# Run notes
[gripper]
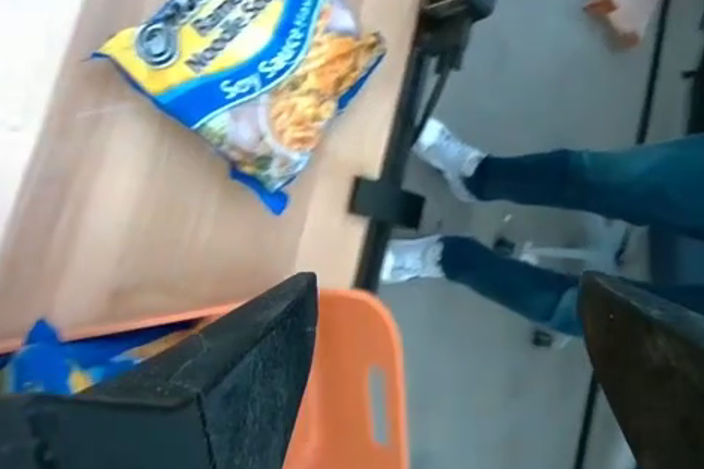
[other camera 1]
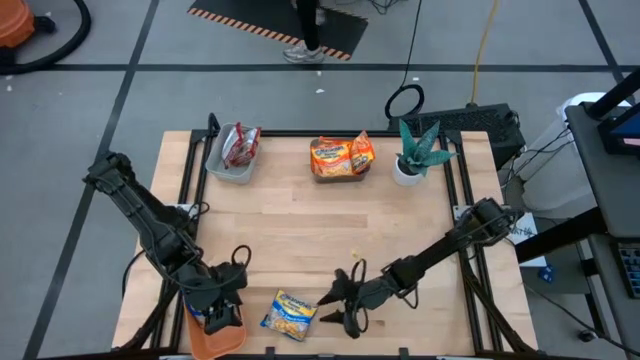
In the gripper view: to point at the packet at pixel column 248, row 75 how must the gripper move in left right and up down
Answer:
About 0.09 m left and 0.04 m up.
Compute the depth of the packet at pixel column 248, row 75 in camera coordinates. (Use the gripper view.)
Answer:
Estimated at 0.25 m.
